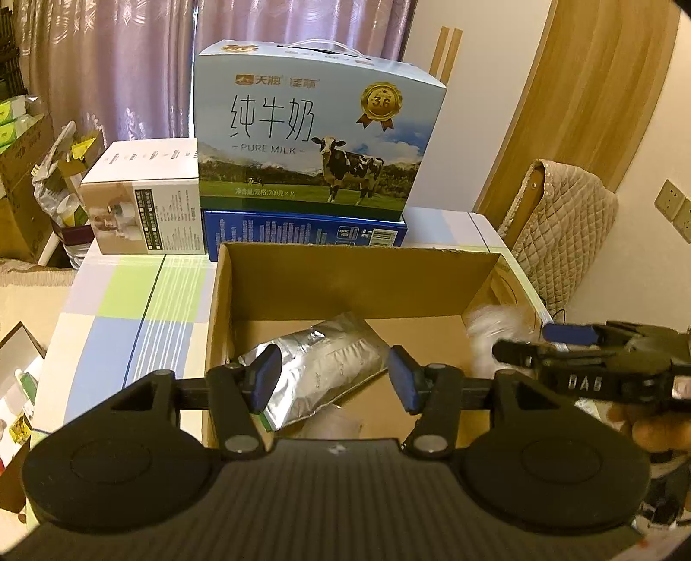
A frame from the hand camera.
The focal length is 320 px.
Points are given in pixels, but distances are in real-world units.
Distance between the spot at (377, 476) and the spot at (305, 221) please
0.388 m
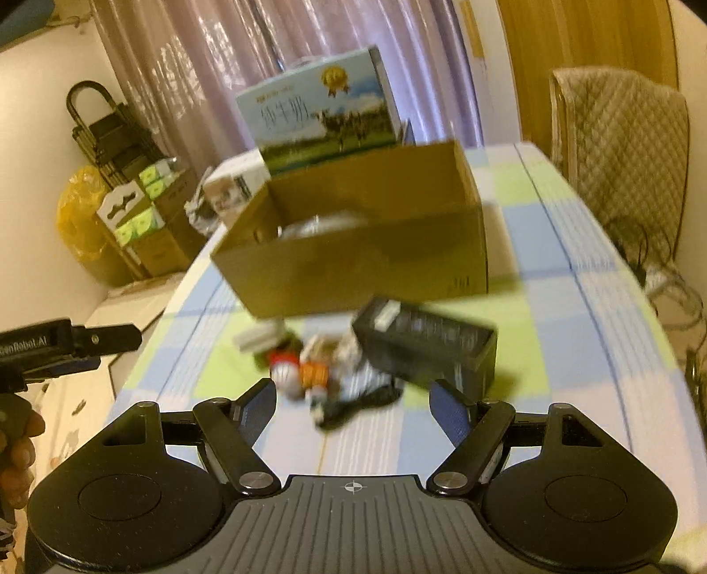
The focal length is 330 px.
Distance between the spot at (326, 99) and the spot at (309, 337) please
0.417 m
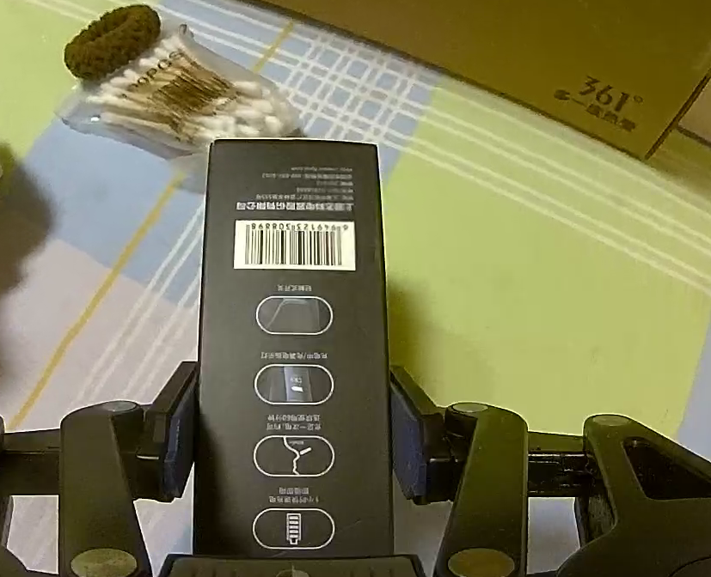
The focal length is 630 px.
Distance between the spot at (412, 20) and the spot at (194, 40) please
0.096 m
